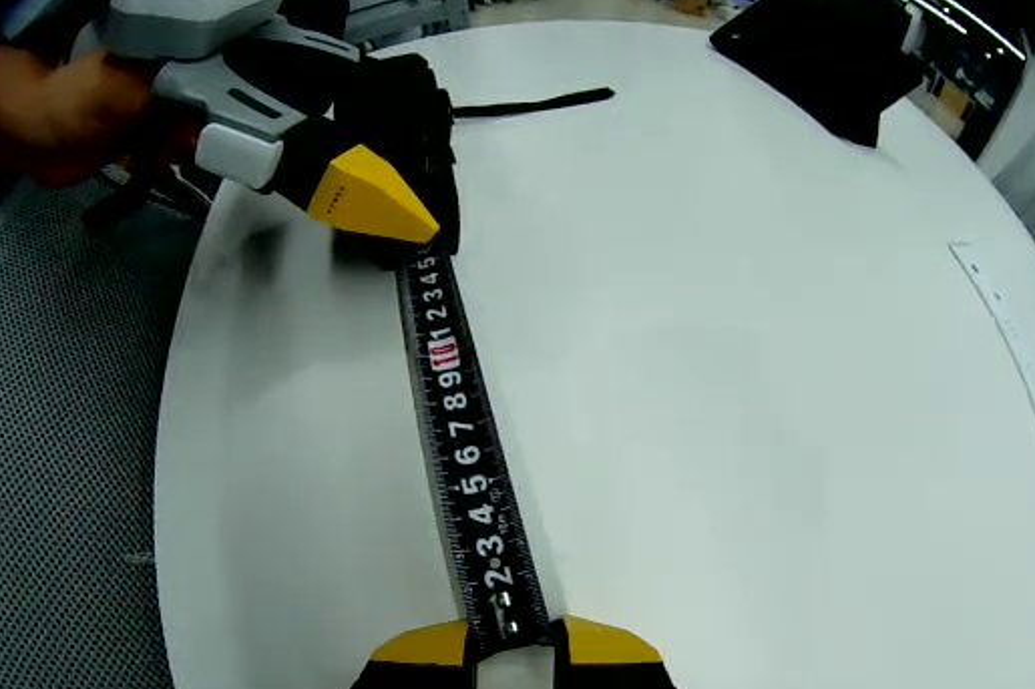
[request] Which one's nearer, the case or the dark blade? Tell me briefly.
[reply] The dark blade is nearer.
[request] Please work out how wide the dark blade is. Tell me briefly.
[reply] Best guess: 2.2 centimeters.
